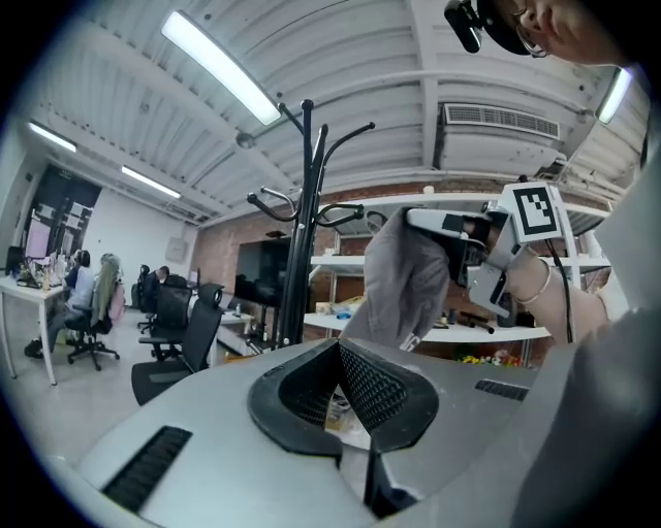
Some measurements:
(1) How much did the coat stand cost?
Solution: I can't tell the coat stand's price from a photo.
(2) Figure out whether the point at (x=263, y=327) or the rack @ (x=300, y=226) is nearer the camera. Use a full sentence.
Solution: Looking at the rack @ (x=300, y=226) and the point at (x=263, y=327), what sits nearer the lens is the rack @ (x=300, y=226).
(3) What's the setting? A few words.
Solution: An indoor office or workshop
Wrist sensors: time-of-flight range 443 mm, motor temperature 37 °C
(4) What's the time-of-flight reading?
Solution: The time-of-flight range reads 443 mm.
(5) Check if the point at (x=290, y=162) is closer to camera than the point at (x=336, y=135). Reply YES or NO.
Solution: NO
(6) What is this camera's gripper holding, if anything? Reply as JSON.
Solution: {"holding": null}
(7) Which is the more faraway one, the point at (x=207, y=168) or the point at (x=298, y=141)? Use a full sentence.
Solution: In terms of distance to the camera, between the point at (x=207, y=168) and the point at (x=298, y=141) the larger belongs to the point at (x=207, y=168).
